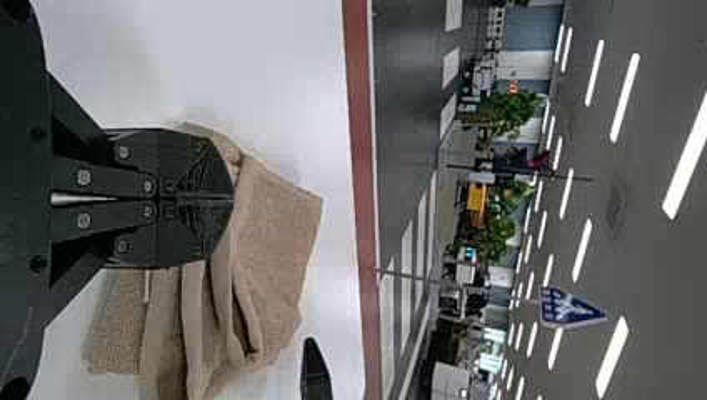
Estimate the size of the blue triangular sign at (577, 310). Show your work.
Physical size ≈ 51.5 cm
Endpoints: (539, 306), (605, 313)
Size in pixels = √((605 − 539)² + (313 − 306)²) = 66 px
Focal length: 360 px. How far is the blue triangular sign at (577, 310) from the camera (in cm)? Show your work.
Distance from the camera = focal length × physical size / size in pixels = 360 × 51.5 / 66 = 280.9 cm
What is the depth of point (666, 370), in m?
3.28
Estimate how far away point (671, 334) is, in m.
3.25
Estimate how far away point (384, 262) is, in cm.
417.3
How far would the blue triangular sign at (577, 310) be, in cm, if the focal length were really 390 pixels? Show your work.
Distance from the camera = focal length × physical size / size in pixels = 390 × 51.5 / 66 = 304.3 cm
